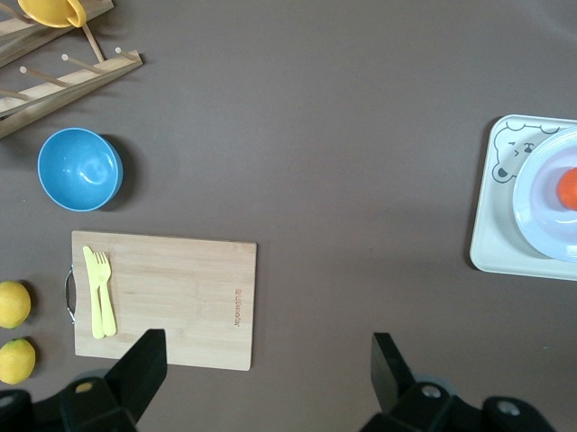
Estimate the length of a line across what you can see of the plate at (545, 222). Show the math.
Actual span ≈ 19.2 cm
Edge pixels: (544, 140), (544, 254)
Span in the image = 254 - 140 = 114 px
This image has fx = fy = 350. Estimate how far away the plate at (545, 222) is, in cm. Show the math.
Depth = focal length * actual span / span in the image = 350 * 19.2 / 114 = 58.9 cm
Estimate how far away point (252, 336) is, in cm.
64.2
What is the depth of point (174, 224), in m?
0.620
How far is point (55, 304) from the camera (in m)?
0.650
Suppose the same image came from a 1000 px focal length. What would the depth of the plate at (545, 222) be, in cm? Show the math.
Depth = focal length * actual span / span in the image = 1000 * 19.2 / 114 = 168.4 cm
